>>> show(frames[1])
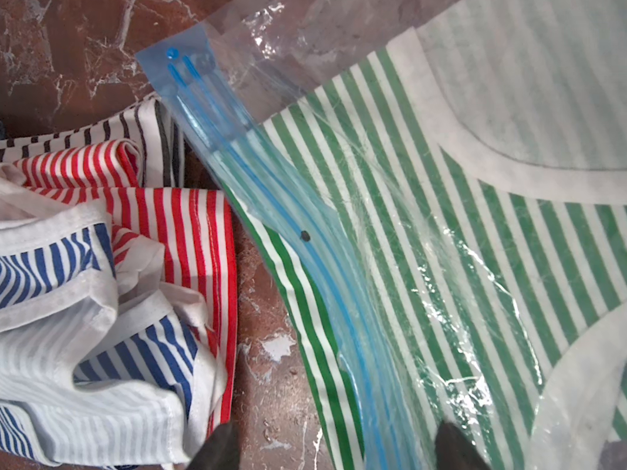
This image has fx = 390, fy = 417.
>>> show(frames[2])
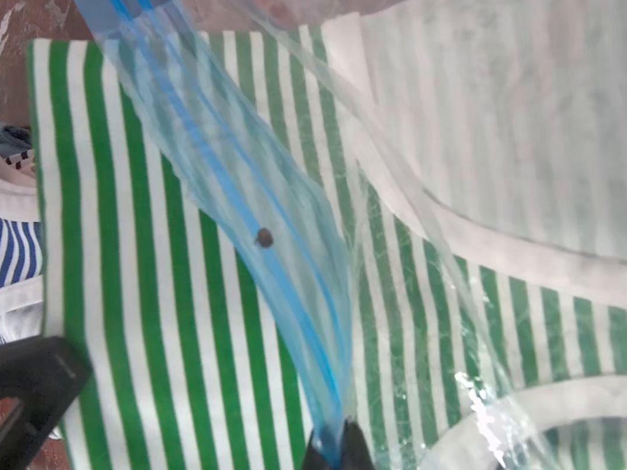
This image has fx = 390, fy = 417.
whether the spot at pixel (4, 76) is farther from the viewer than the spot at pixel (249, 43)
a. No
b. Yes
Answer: b.
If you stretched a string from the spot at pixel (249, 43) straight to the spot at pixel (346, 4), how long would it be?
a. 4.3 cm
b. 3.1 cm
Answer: a.
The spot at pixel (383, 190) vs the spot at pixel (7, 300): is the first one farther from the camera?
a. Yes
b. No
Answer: b.
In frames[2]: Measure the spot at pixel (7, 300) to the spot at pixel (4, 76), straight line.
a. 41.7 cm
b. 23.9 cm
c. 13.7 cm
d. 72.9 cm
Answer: b.
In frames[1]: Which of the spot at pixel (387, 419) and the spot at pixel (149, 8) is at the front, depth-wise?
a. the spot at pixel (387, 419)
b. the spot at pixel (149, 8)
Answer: a.
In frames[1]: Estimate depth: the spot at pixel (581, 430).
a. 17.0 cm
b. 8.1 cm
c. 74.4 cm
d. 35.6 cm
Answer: a.
